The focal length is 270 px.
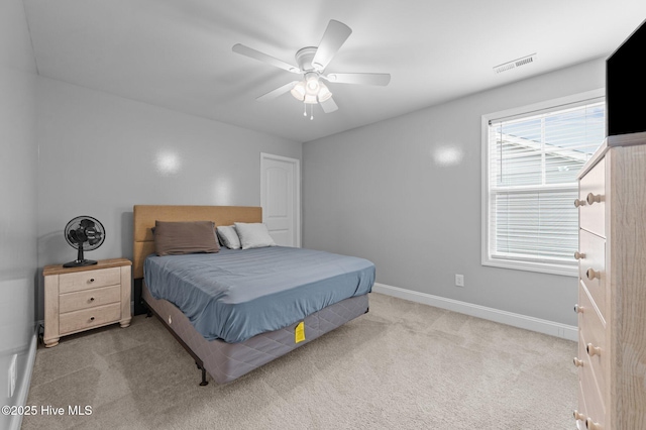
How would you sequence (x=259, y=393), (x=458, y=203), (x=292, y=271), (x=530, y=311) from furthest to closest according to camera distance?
1. (x=458, y=203)
2. (x=530, y=311)
3. (x=292, y=271)
4. (x=259, y=393)

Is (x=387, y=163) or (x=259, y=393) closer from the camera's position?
(x=259, y=393)

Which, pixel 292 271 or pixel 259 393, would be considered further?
pixel 292 271

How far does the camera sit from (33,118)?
7.82ft

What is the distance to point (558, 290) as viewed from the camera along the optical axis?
258 cm

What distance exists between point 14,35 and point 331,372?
283 cm

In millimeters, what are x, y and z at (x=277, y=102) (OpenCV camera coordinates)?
(-560, -1373, 3342)

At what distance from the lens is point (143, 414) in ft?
5.17

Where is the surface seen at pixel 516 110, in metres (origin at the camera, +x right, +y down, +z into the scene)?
(1.98, -1.07, 2.81)

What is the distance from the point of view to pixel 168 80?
2771mm

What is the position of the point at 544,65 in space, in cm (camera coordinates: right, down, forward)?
(201, -136, 248)

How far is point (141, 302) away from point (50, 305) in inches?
32.7

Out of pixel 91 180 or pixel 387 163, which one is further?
pixel 387 163

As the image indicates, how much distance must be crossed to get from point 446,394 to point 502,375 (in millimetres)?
519

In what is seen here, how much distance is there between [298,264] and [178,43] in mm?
2071

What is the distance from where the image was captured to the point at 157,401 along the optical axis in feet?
5.52

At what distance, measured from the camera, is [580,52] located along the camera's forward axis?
230 centimetres

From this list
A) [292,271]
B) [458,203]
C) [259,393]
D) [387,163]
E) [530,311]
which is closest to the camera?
[259,393]

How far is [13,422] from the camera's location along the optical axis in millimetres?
1363

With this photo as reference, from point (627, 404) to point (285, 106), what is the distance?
3.56 meters

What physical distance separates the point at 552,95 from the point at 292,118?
9.60 feet

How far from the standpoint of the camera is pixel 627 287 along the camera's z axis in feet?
2.19

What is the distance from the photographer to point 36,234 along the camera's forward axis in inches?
103
